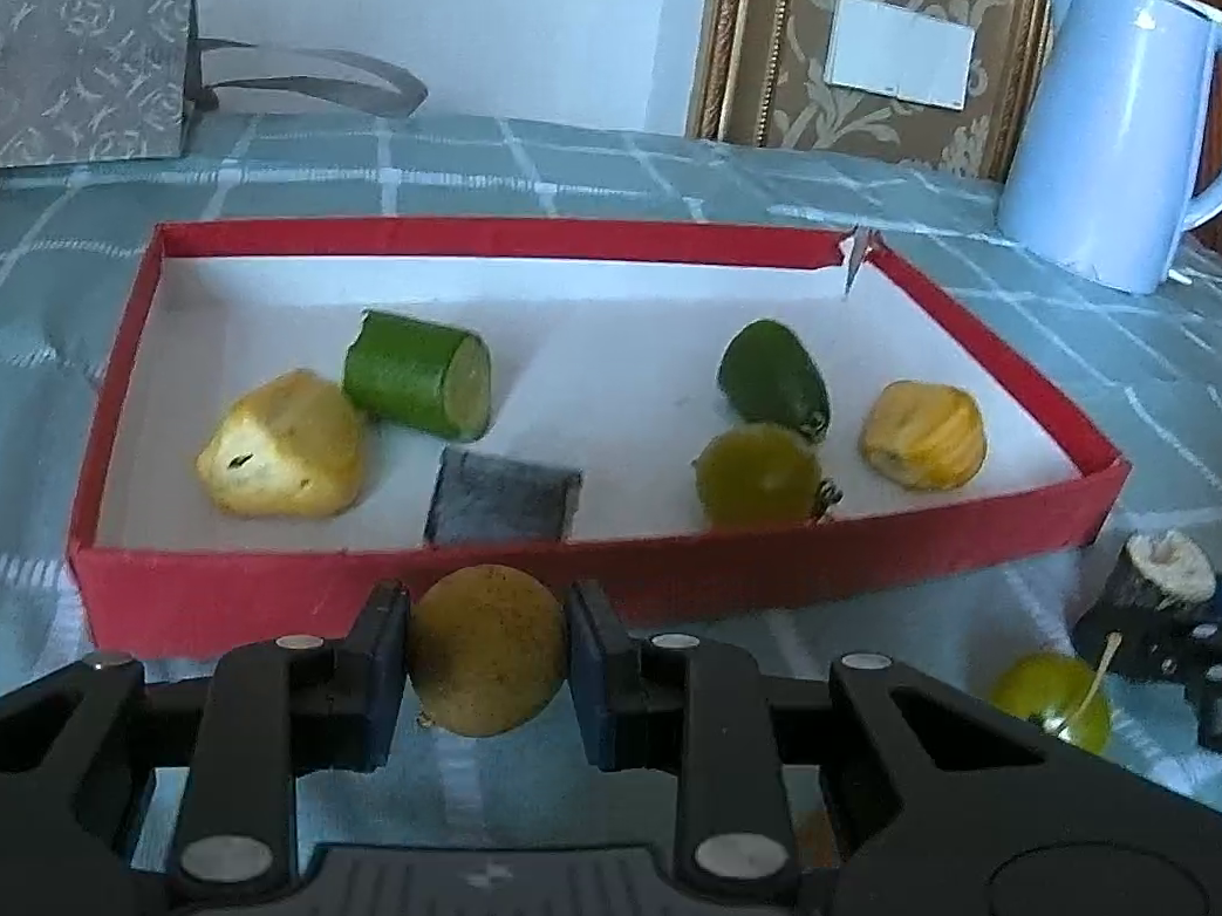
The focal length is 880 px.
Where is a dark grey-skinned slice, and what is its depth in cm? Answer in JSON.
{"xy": [505, 497], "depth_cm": 19.4}
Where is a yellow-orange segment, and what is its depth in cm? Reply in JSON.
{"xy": [923, 436], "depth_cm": 26.4}
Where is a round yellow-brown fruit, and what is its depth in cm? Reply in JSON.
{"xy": [487, 649], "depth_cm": 13.2}
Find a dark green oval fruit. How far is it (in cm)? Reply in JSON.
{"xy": [770, 381], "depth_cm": 28.2}
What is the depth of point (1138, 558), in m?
0.196
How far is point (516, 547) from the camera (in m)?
0.183
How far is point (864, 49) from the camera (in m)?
0.736
